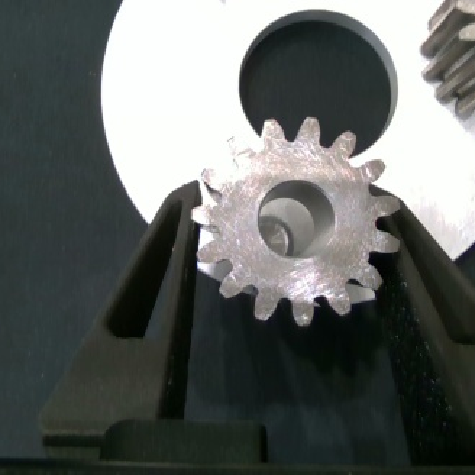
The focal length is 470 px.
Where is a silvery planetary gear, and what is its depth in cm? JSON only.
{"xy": [291, 213], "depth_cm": 11.1}
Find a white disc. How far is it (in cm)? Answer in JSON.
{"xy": [188, 26], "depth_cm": 15.0}
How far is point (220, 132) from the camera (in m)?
0.147
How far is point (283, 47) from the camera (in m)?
0.156
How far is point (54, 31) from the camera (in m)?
0.157
